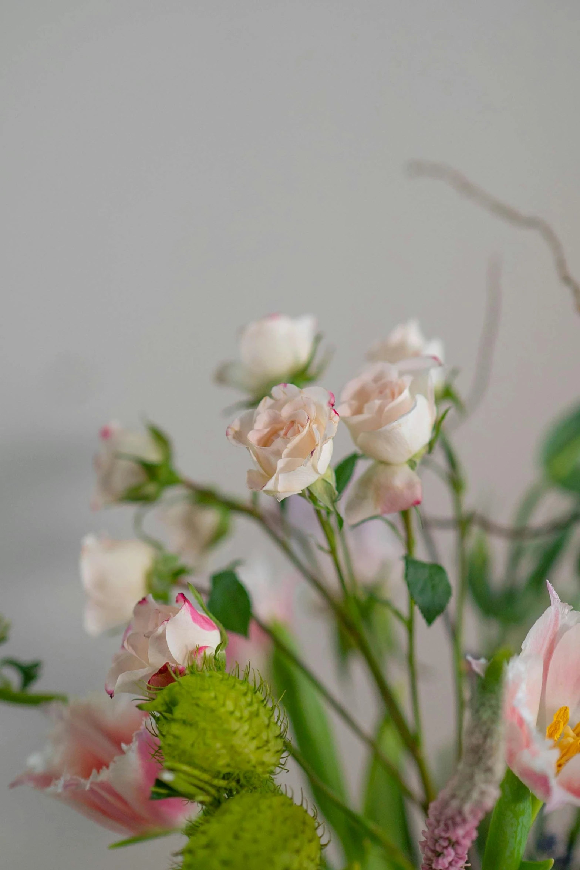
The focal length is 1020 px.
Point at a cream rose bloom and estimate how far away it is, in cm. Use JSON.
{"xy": [287, 439], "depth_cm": 32.6}
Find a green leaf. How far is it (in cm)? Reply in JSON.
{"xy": [315, 741], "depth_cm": 45.9}
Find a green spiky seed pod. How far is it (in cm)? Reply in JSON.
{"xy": [216, 734], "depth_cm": 28.8}
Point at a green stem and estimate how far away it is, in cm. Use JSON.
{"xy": [463, 579], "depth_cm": 42.8}
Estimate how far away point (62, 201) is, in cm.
49.1
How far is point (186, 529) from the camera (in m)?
0.469
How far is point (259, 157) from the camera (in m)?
0.522
